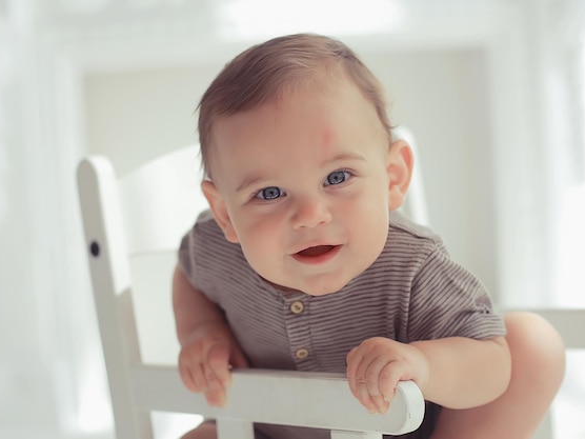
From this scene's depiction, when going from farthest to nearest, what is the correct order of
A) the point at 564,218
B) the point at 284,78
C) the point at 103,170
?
the point at 564,218 > the point at 103,170 > the point at 284,78

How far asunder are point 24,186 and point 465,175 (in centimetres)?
97

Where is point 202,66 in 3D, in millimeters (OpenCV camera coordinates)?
(-203, -344, 2014)

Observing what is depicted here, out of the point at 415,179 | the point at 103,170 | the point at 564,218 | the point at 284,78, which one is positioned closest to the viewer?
the point at 284,78

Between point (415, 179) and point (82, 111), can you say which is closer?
point (415, 179)

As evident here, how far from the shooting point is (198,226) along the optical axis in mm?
853

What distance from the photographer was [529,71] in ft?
5.83

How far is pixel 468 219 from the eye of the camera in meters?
2.05

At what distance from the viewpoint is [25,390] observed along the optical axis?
1.86 meters

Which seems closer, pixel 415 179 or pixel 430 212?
pixel 415 179

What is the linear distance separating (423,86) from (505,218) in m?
0.38

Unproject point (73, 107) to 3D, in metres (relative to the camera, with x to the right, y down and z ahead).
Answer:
(-0.45, -0.23, 1.85)

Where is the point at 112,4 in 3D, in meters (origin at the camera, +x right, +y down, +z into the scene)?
(-0.37, -0.43, 1.81)

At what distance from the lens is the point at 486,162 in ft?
6.59

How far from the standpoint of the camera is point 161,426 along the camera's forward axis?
1.50m

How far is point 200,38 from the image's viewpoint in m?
1.81

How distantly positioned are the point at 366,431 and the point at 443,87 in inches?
59.5

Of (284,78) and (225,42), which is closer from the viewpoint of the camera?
(284,78)

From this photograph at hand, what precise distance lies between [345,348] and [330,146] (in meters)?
0.21

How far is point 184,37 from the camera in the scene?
5.93 ft

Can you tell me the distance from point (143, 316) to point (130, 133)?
1118 mm

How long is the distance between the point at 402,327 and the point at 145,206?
32 centimetres

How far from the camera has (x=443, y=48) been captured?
2.00 meters
